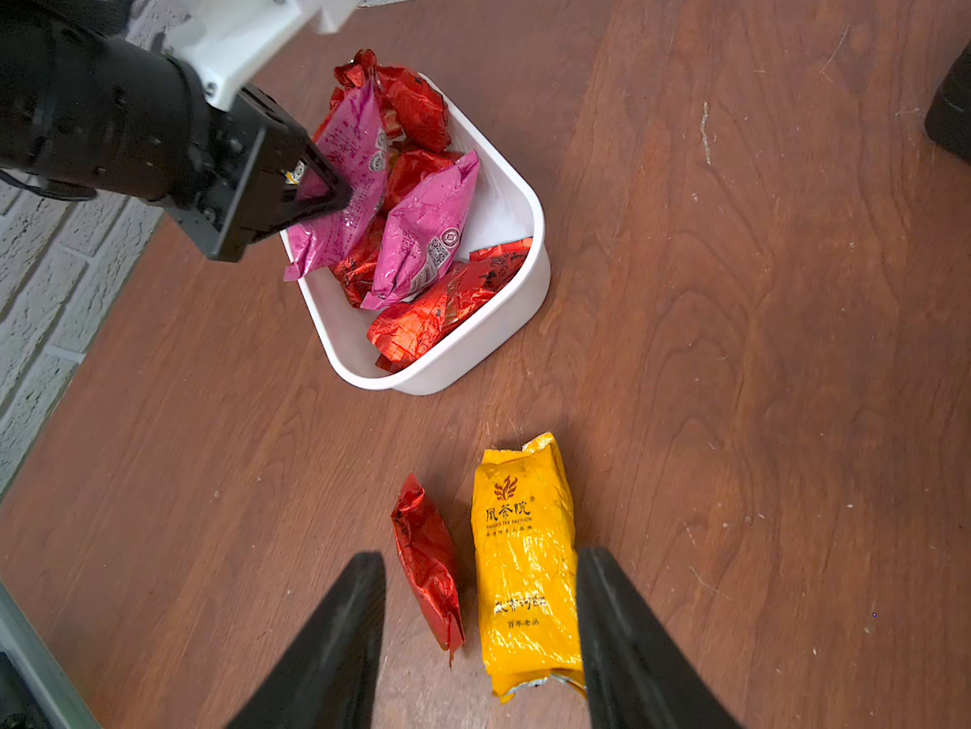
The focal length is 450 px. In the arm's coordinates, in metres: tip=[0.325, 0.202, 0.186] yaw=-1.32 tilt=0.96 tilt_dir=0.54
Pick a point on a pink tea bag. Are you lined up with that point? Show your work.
Pink tea bag: pixel (350, 158)
Where the gripper would land if lowered vertically: (608, 564)
Error right in the picture ≈ -0.135 m
Error up in the picture ≈ 0.230 m
Picture right, in the arm's axes = (cos(yaw), sin(yaw)) = (cos(-1.32), sin(-1.32)) = (0.248, -0.969)
Picture up, in the arm's axes = (-sin(yaw), cos(yaw)) = (0.969, 0.248)
Move = error right × picture right + error up × picture up = -0.135 × (0.248, -0.969) + 0.230 × (0.969, 0.248) = (0.189, 0.188) m
Target = tip + move = (0.325, 0.202) + (0.189, 0.188) = (0.514, 0.390) m
Length of the move = √(0.189² + 0.188²) = 0.267 m
Lined up (within 0.02 m)? 0.267 ≥ 0.02, so no
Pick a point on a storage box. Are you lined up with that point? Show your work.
Storage box: pixel (487, 337)
Where the gripper would land if lowered vertically: (608, 564)
Error right in the picture ≈ -0.058 m
Error up in the picture ≈ 0.118 m
Picture right, in the arm's axes = (cos(yaw), sin(yaw)) = (cos(-1.32), sin(-1.32)) = (0.248, -0.969)
Picture up, in the arm's axes = (-sin(yaw), cos(yaw)) = (0.969, 0.248)
Move = error right × picture right + error up × picture up = -0.058 × (0.248, -0.969) + 0.118 × (0.969, 0.248) = (0.100, 0.085) m
Target = tip + move = (0.325, 0.202) + (0.100, 0.085) = (0.425, 0.287) m
Length of the move = √(0.100² + 0.085²) = 0.131 m
Lined up (within 0.02 m)? 0.131 ≥ 0.02, so no
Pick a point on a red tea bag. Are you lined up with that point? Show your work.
Red tea bag: pixel (428, 566)
Where the gripper would land if lowered vertically: (608, 564)
Error right in the picture ≈ -0.085 m
Error up in the picture ≈ -0.002 m
Picture right, in the arm's axes = (cos(yaw), sin(yaw)) = (cos(-1.32), sin(-1.32)) = (0.248, -0.969)
Picture up, in the arm's axes = (-sin(yaw), cos(yaw)) = (0.969, 0.248)
Move = error right × picture right + error up × picture up = -0.085 × (0.248, -0.969) + (-0.002) × (0.969, 0.248) = (-0.023, 0.082) m
Target = tip + move = (0.325, 0.202) + (-0.023, 0.082) = (0.302, 0.284) m
Length of the move = √((-0.023)² + 0.082²) = 0.085 m
Lined up (within 0.02 m)? 0.085 ≥ 0.02, so no
